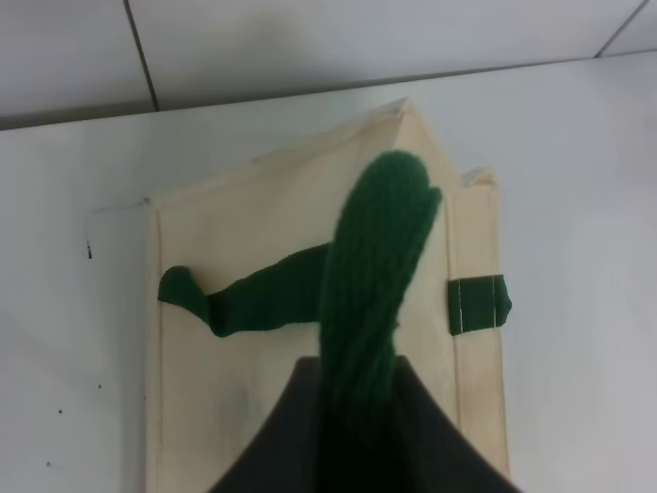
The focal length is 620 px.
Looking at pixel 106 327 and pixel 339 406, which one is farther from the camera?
pixel 106 327

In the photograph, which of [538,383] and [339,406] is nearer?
[339,406]

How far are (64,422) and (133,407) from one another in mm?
46

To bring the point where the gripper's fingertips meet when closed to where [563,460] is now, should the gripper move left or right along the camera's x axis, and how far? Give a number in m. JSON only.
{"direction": "right", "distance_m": 0.163}

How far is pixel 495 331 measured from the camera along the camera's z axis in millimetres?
472

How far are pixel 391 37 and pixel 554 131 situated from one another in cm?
16.2

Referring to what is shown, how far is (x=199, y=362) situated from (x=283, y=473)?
0.348 meters

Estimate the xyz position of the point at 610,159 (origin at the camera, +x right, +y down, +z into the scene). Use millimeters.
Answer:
(232, -77, 528)

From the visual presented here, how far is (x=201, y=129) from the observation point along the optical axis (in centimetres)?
48.6

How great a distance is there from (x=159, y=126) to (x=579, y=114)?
0.349 m

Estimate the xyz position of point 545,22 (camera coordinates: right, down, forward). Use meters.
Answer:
(0.167, -0.182, 0.498)

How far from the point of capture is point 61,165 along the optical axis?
0.464 metres

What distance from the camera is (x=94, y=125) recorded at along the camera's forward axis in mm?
476

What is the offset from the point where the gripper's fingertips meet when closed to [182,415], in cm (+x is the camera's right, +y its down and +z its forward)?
(-10.5, 7.9, 29.3)

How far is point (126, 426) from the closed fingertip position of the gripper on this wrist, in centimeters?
35.1

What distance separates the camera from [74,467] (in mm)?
419

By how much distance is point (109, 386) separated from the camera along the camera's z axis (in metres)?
0.433

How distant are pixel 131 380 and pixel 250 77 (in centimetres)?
24.9

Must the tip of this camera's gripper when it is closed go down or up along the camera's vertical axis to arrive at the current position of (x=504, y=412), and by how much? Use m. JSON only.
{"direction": "down", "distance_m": 0.088}

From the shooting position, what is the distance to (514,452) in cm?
45.5

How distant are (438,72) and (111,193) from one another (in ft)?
0.947

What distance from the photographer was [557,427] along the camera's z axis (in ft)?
1.522

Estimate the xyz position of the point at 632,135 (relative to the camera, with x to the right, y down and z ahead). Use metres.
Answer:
(0.255, -0.100, 0.538)

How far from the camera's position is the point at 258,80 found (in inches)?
19.82
